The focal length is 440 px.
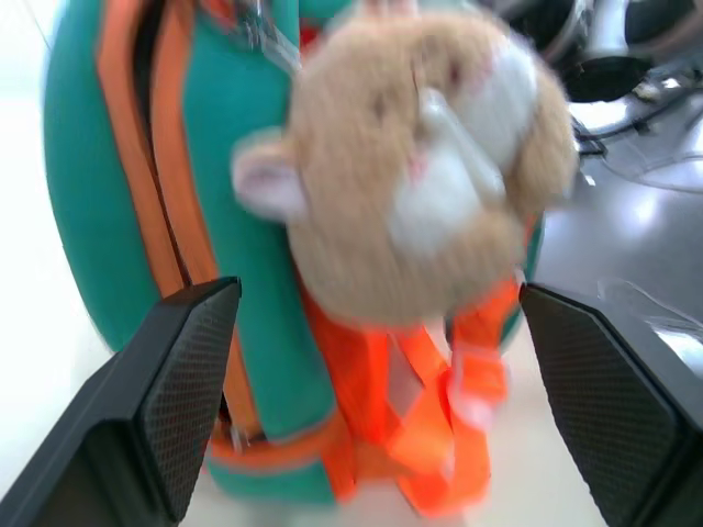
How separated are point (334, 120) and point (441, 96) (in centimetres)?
2.4

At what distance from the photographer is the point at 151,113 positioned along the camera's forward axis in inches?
4.17

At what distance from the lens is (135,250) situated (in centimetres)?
12.4

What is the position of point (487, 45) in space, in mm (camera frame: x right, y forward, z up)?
(31, 98, 50)

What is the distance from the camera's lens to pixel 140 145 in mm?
109

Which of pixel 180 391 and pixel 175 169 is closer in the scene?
pixel 180 391

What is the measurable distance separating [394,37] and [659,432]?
91 millimetres

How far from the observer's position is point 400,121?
0.095 metres

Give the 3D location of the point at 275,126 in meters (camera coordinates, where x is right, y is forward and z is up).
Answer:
(-0.019, 0.109, 0.035)

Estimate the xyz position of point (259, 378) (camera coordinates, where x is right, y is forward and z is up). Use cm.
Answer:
(-2.9, 13.7, -3.6)

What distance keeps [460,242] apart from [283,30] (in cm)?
6.9

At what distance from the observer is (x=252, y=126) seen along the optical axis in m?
0.108

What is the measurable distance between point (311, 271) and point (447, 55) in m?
0.059

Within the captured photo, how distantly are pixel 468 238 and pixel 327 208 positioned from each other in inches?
1.30

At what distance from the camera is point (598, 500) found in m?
0.074

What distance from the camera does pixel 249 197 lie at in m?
0.099

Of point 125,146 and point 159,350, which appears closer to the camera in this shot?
point 159,350

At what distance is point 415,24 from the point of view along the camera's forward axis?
0.324ft

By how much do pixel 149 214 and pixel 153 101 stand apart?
3.0cm

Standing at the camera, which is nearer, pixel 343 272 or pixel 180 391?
pixel 180 391

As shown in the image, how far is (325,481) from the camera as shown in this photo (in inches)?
7.18
